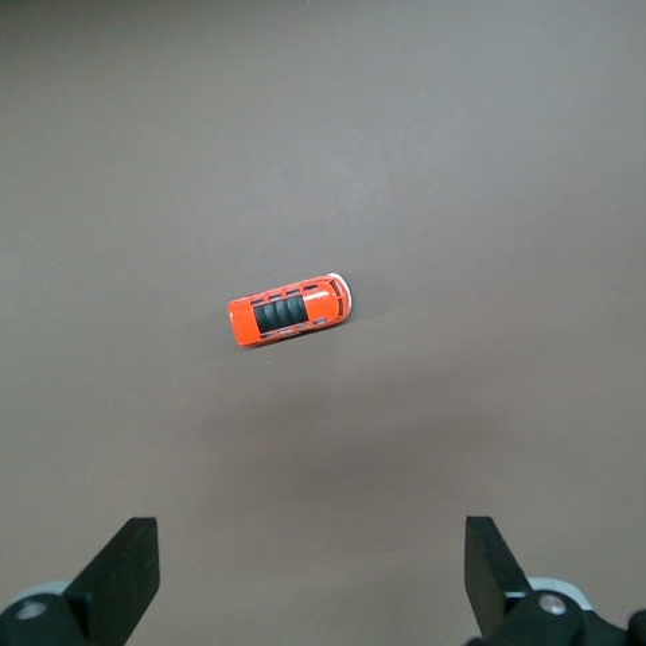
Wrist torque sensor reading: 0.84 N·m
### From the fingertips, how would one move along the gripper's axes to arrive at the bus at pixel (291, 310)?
4.4 cm left, then 5.0 cm up, then 35.2 cm forward

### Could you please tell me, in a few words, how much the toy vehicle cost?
Can't tell from the photo.

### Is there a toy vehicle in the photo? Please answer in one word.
Yes

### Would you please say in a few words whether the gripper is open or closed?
The gripper is open.

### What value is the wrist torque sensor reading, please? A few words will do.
0.84 N·m

